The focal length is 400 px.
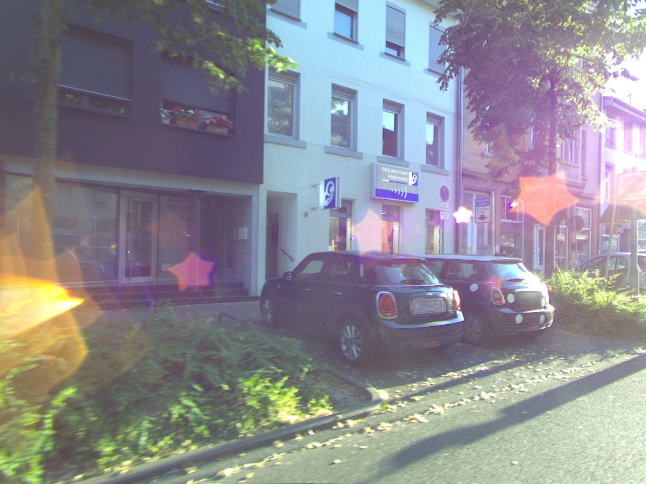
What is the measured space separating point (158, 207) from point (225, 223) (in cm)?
214

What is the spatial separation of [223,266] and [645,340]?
10144 mm

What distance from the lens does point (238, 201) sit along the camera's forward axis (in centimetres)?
1120

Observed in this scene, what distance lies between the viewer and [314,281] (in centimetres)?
610

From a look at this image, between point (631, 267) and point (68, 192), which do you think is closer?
point (68, 192)

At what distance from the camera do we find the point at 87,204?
369 inches

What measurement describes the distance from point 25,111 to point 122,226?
22.2 feet

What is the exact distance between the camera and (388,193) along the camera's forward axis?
13.4 m

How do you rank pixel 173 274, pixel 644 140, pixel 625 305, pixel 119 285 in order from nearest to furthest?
pixel 625 305, pixel 119 285, pixel 173 274, pixel 644 140

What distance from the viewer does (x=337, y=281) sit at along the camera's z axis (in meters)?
5.58

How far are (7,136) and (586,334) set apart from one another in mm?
11585

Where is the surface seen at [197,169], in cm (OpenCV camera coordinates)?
(-312, -172, 972)

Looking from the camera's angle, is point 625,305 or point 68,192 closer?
point 625,305

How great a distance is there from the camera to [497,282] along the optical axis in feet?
21.8

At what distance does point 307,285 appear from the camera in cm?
611

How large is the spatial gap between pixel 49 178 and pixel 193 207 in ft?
21.4

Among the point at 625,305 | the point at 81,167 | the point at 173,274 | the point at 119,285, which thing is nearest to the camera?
the point at 625,305

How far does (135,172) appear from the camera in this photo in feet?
29.7

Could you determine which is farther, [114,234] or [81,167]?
[114,234]

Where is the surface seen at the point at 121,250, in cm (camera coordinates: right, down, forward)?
(-506, 21, 972)

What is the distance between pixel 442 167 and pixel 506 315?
9.85 m

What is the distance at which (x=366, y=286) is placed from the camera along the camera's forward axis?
5.07 m

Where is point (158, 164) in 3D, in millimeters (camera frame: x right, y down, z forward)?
(-3886, -1754, 9198)
